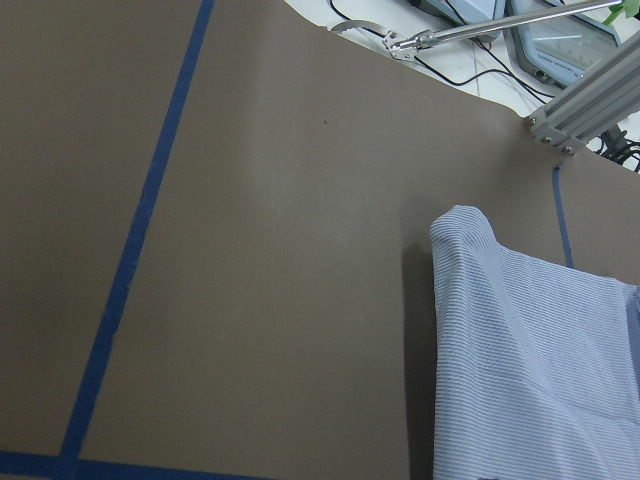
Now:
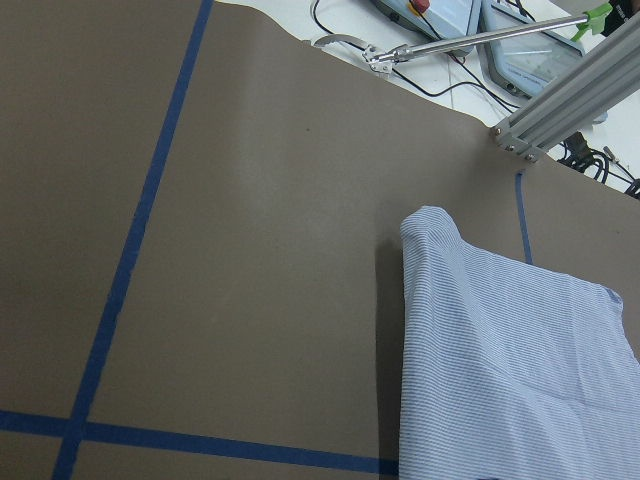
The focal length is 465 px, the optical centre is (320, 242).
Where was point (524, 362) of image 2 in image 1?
[569, 379]
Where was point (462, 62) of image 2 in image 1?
[488, 48]
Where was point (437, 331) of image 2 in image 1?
[474, 347]
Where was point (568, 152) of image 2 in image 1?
[605, 144]
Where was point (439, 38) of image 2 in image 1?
[464, 23]
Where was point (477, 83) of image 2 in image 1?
[505, 71]
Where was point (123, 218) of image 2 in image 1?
[121, 224]
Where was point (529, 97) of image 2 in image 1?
[561, 85]
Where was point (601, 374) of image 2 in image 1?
out of view
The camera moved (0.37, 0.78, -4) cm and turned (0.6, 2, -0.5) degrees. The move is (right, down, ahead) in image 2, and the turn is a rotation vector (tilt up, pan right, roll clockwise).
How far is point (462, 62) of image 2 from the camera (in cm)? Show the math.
Same point in image 1: (488, 48)
Lens distortion: small
With the camera's turn undone = (488, 48) rotated by (-0.6, -2, 0.5) degrees = (471, 57)
Disparity in x = 471 - 462 = 9 px, too small to triangulate
Estimated depth: about 83.7 cm
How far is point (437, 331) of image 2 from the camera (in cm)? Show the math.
Same point in image 1: (474, 347)
Lens distortion: small
With the camera's turn undone = (474, 347) rotated by (-0.6, -2, 0.5) degrees = (456, 352)
Disparity in y = 352 - 331 = 21 px
Pixels from centre = 352 - 242 = 110 px
Depth = (focal length * move down - pixels from centre * move ahead) / disparity = (465 * 0.78 - 110 * (-4)) / 21 = (362.7 - (-440)) / 21 = 802.7 / 21 = 38.2 cm
